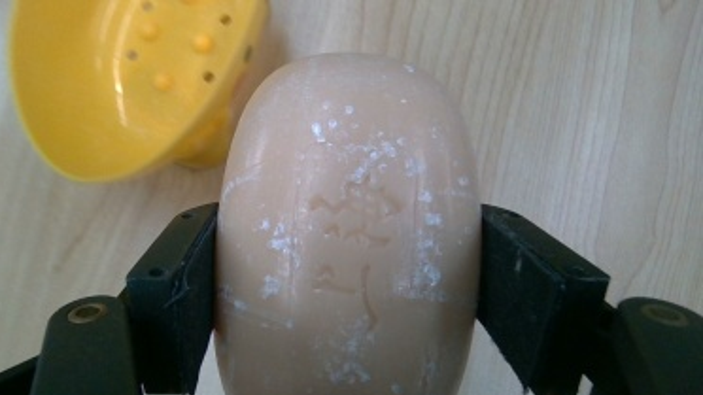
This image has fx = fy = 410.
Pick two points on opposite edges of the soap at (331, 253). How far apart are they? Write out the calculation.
Real span: about 5.2 cm
Opposite edges: (218, 253), (479, 253)
Span in the image = 479 - 218 = 261 px
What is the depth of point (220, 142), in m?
0.166
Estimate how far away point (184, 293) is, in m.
0.071
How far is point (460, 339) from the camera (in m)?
0.080
